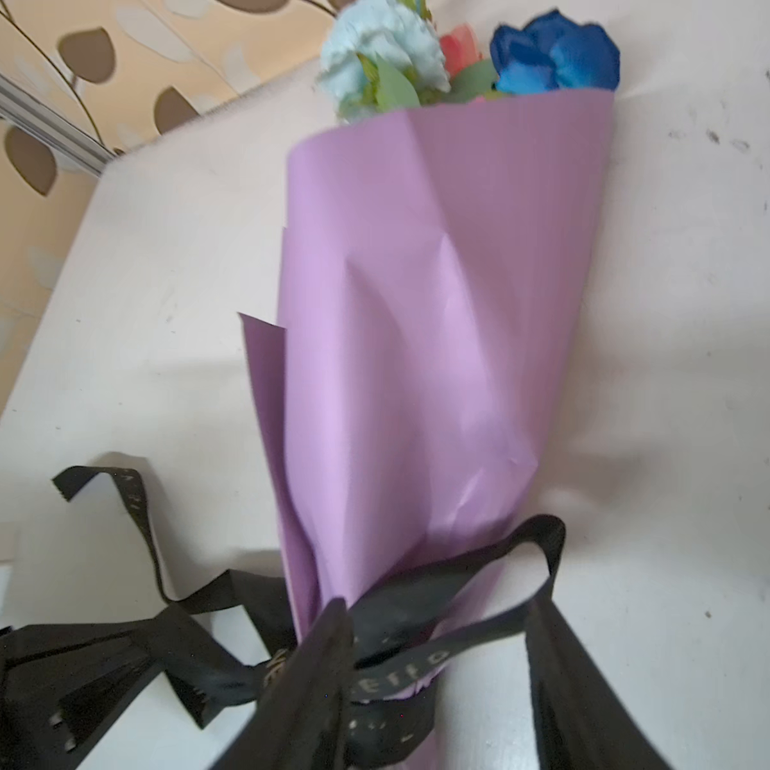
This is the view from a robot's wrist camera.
Moving the pale blue bloom @ 380,30 toward the dark blue bloom @ 555,54: is that a move to the left or to the right in this view?
right
Hey, is the lilac paper @ 444,204 more than 5.3 cm away from the gripper's fingertips if you measure in a straight line? Write 1 for yes and 0 for no.
1
vertically in the picture, does the pale blue bloom @ 380,30 go down or up to reach the lilac paper @ 444,204?
down
Does a forward move of 50 cm leave the gripper's fingertips short of the dark blue bloom @ 555,54? Write 1 for yes and 0 for no.
0
Does the pale blue bloom @ 380,30 lie farther from the camera than the lilac paper @ 444,204, or closer to it?
farther
In the photo, which way is toward the dark blue bloom @ 555,54 for the gripper, vertically speaking?
up
